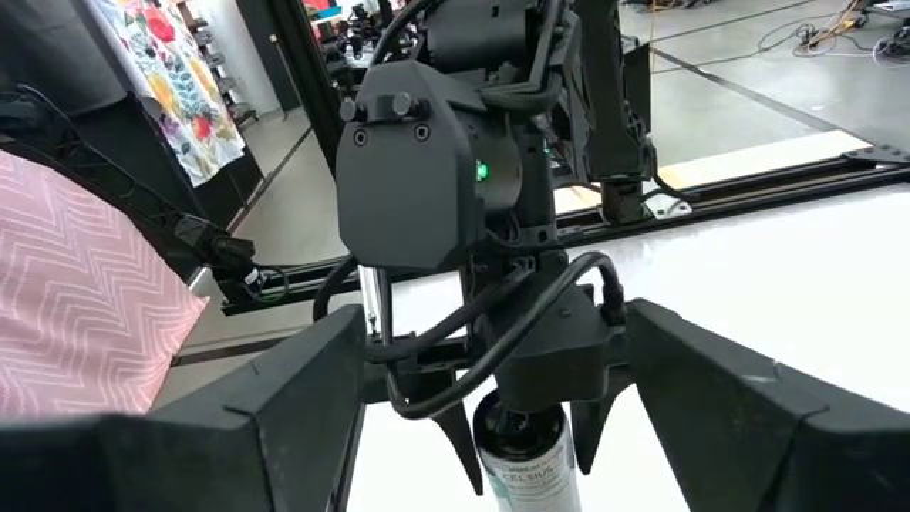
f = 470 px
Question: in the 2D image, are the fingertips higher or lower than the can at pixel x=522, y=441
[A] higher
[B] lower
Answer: A

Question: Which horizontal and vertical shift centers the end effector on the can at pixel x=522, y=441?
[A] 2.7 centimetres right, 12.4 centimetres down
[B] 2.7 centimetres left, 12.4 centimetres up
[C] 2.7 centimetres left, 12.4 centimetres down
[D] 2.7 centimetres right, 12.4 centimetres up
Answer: A

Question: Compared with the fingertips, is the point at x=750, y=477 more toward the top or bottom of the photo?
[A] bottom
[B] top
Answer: A

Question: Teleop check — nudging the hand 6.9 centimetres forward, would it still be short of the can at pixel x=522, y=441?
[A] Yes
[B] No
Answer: A

